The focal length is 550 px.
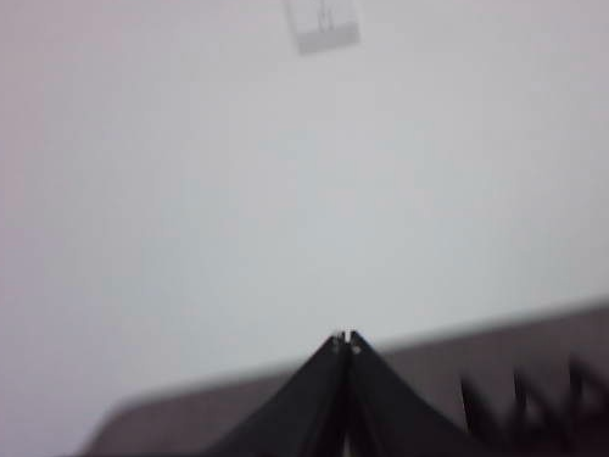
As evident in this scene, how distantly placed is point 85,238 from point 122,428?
0.885 ft

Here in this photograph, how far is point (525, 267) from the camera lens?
2.687 ft

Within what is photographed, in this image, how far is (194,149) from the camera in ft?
2.61

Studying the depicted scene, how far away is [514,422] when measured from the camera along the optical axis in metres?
0.53

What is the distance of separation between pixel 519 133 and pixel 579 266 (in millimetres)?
226

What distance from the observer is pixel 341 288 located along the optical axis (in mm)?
822

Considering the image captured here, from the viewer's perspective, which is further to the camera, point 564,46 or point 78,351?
point 78,351

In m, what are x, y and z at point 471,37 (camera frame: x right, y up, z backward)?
(0.233, 0.267, -0.763)

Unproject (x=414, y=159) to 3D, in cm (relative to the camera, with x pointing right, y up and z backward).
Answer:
(15.9, 10.1, -79.1)

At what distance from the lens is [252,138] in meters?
0.79

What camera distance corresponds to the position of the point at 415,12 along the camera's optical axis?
0.76 metres

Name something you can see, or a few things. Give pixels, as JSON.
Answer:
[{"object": "rack", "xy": [557, 401]}]

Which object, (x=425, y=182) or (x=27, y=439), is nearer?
(x=425, y=182)

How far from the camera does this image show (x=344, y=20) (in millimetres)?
764

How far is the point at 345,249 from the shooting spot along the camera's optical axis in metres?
0.81

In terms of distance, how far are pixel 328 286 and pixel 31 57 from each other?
1.691 feet

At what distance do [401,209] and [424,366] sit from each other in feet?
0.74
